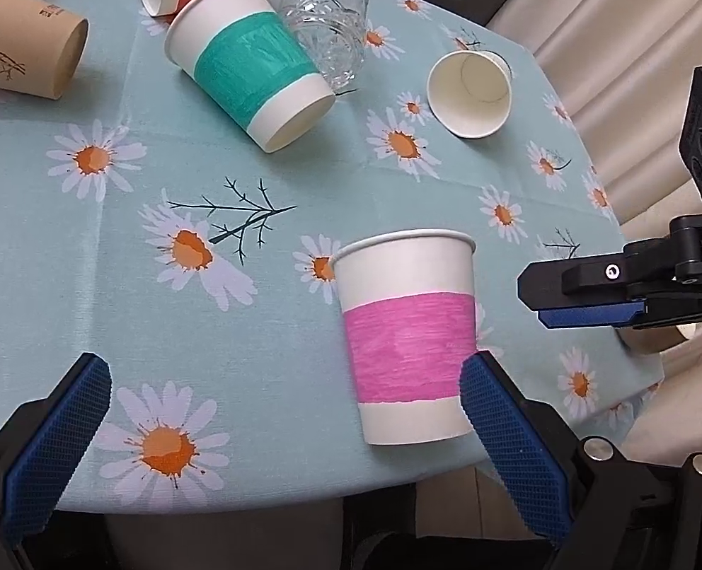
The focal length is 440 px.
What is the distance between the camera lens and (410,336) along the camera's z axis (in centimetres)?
18.4

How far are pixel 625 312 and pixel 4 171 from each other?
13.28 inches

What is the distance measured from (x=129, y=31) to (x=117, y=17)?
2.1 centimetres

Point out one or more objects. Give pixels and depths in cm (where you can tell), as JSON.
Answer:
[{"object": "clear glass tumbler", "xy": [329, 22]}, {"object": "brown cup", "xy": [3, 39], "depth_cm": 14.3}, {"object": "black-band cup", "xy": [470, 92]}, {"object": "pink band", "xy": [405, 338]}, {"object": "daisy tablecloth", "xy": [3, 216], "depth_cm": 16.3}, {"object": "green-band cup", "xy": [248, 71]}]

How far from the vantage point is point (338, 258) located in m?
0.21

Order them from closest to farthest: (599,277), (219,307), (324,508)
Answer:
1. (599,277)
2. (219,307)
3. (324,508)

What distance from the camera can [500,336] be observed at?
11.53 inches

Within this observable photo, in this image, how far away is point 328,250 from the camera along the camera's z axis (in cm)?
25.1

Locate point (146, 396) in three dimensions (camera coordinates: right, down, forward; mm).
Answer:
(-88, 51, 174)

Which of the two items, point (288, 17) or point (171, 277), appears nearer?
point (171, 277)

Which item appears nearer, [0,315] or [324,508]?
[0,315]

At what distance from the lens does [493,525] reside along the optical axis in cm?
73.5

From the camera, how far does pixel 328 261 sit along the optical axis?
0.25 metres

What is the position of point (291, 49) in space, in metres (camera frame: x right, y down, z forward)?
(-0.030, -0.129, 0.215)

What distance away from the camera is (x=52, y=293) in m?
0.17

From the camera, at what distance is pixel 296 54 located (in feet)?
0.71

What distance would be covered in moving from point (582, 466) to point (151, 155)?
23.9 cm

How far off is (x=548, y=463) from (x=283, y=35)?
0.23 metres
